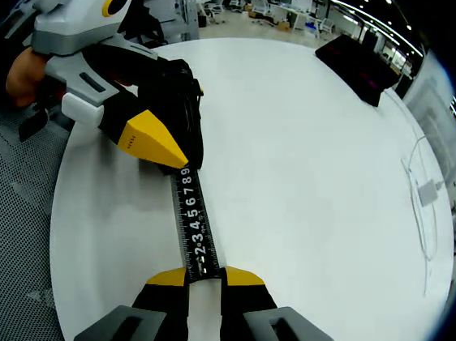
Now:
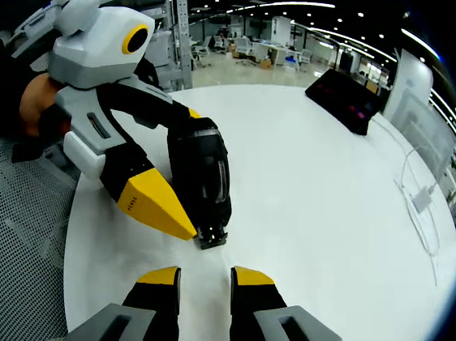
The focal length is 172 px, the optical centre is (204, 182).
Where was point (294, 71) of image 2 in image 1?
[314, 38]
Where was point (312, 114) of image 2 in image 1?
[320, 75]
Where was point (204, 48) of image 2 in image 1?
[218, 5]
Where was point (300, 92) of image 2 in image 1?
[310, 52]
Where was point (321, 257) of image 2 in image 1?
[304, 225]
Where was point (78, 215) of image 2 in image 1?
[69, 166]
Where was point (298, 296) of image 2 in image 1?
[270, 263]
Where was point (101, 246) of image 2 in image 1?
[85, 193]
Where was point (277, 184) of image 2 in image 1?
[265, 137]
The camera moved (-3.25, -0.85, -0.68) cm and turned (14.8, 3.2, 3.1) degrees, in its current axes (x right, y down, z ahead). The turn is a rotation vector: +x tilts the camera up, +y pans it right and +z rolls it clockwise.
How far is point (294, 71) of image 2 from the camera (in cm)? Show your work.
Match in image 1: (314, 38)
Lens distortion: too large to triangulate
Estimated depth ≈ 294.7 cm
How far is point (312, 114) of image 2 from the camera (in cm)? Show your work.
Match in image 1: (320, 75)
Lens distortion: too large to triangulate
Estimated depth ≈ 32.8 cm
